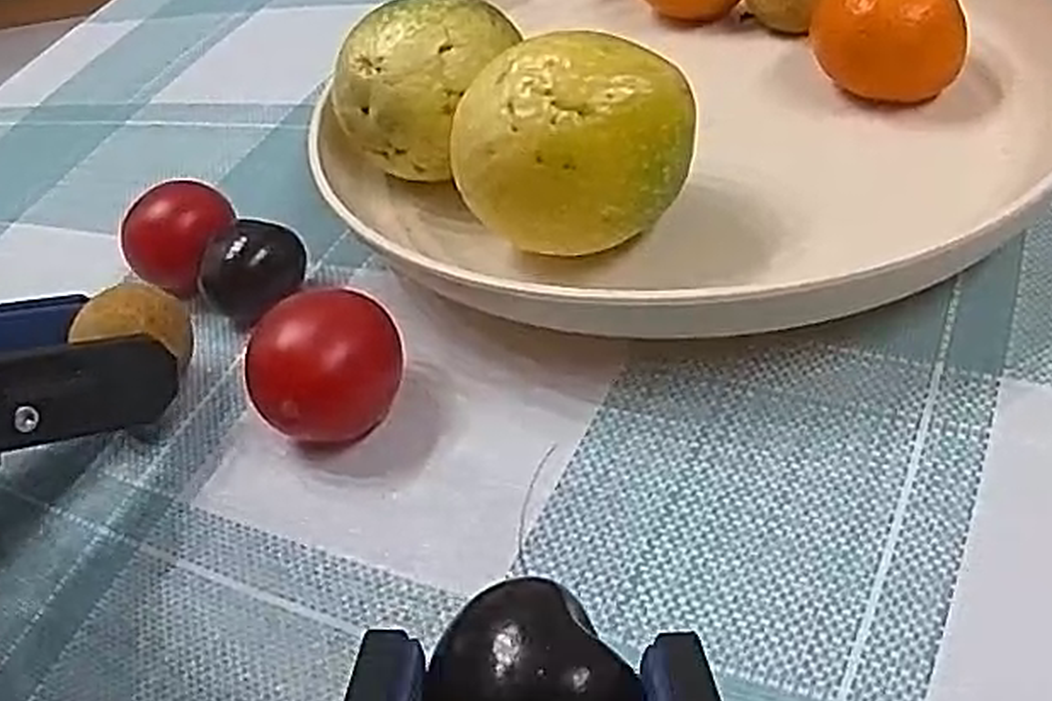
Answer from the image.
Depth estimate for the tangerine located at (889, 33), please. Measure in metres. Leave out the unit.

0.229

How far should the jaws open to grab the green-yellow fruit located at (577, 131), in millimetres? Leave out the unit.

49

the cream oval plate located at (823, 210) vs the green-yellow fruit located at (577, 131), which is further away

cream oval plate

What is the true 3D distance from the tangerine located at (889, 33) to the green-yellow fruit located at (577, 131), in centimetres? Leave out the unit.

9.2

